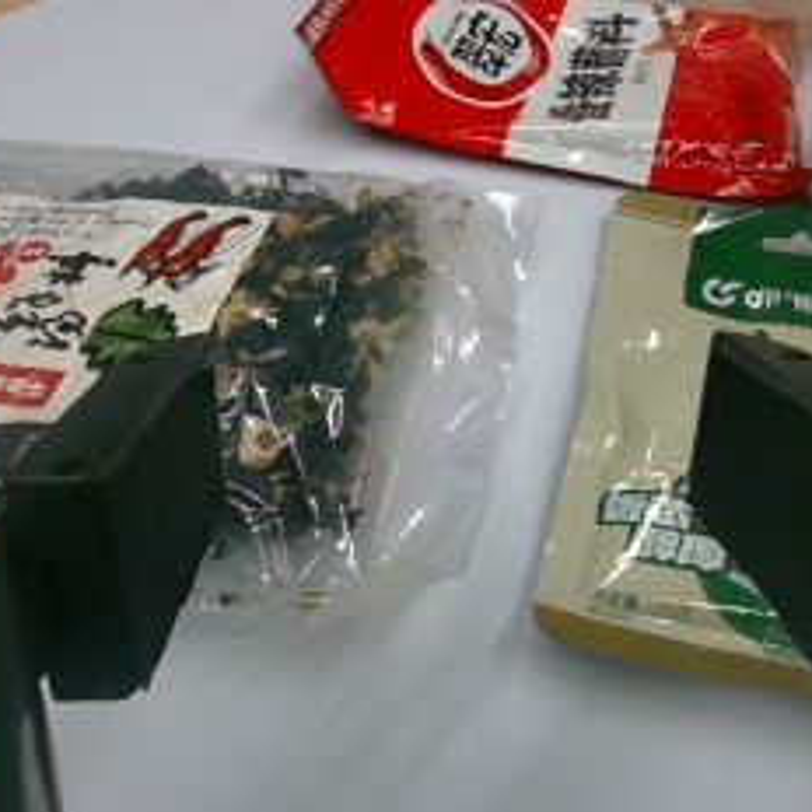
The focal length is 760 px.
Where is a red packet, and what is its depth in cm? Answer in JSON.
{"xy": [628, 92], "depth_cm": 32.1}
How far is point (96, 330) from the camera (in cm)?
20.9
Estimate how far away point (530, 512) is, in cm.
20.6
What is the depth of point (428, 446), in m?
0.212
